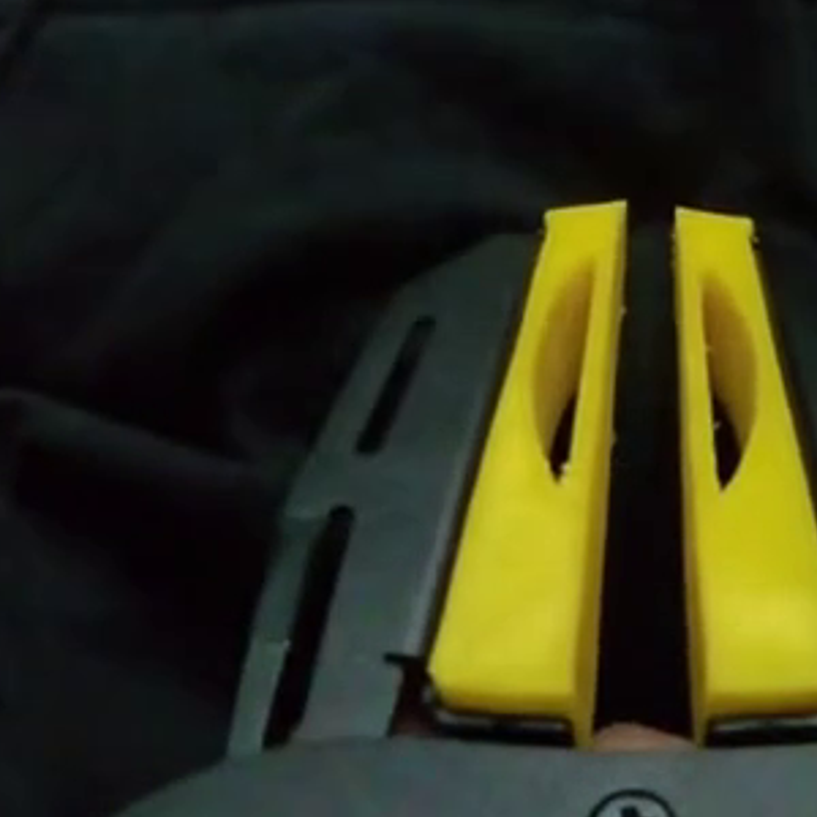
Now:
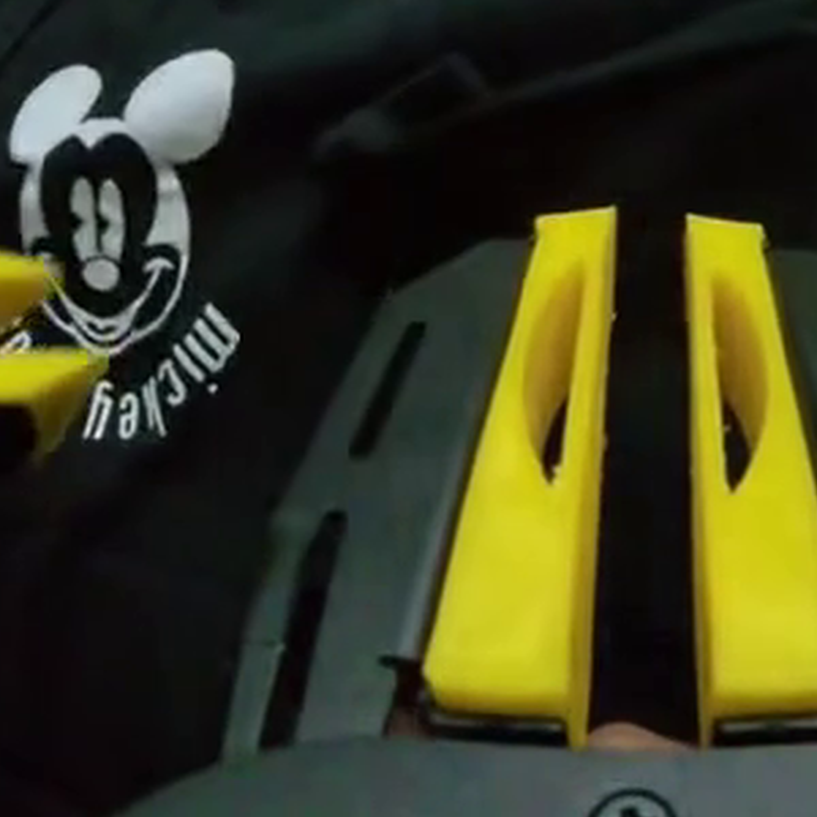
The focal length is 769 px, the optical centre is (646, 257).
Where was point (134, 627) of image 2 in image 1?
[102, 69]
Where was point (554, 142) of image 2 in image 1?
out of view
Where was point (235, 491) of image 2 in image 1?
out of view
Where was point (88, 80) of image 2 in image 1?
out of view
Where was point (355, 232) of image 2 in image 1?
out of view
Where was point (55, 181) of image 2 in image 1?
out of view
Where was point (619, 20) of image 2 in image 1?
out of view
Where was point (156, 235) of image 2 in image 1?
out of view
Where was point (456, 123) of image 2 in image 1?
out of view
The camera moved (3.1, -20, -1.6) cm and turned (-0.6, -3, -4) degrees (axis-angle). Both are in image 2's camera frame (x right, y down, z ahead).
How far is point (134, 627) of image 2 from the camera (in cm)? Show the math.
In image 1: (102, 69)
Lens distortion: too large to triangulate
Estimated depth ≈ 21.8 cm
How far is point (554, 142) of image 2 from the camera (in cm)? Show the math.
In image 1: out of view, so can't triangulate
Estimated depth ≈ 25.9 cm
